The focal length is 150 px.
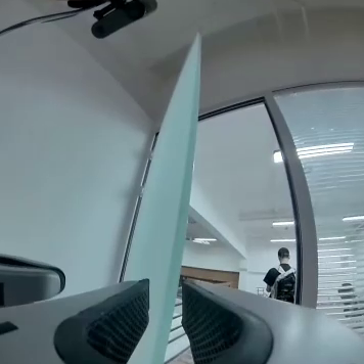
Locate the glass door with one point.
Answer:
(173, 185)

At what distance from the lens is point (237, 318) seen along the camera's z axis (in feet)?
0.165

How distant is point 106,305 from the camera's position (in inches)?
2.14

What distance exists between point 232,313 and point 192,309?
37 millimetres

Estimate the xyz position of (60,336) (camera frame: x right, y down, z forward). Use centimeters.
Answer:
(-4.2, 5.3, 2.7)

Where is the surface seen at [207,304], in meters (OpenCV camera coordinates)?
(0.016, 0.065, 0.067)

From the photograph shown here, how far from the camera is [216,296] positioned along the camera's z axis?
0.226ft

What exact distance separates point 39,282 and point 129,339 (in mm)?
83

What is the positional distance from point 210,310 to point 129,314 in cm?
4.7

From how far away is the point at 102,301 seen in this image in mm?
57

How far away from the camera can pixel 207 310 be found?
0.066 m

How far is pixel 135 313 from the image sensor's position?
71mm

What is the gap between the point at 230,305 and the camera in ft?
0.193

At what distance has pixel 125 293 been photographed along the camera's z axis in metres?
0.069
